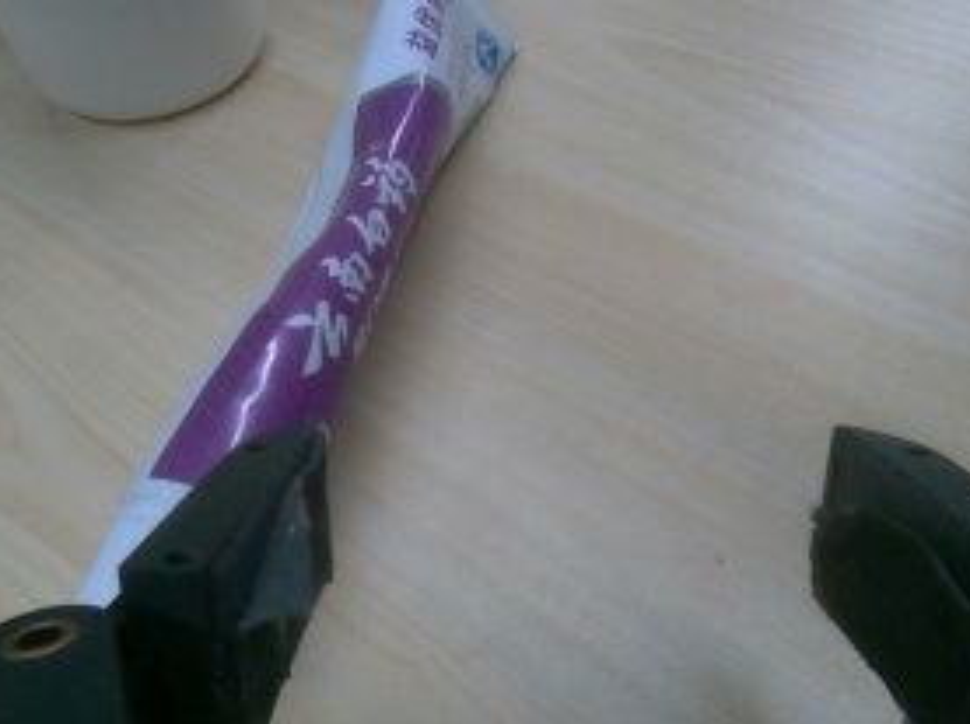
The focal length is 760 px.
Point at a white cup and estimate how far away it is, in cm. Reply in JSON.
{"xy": [131, 61], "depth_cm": 20.2}
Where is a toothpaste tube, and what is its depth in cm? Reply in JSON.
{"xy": [439, 50], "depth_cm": 18.1}
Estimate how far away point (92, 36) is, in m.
0.195
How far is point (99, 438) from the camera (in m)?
0.161
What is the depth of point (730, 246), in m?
0.182
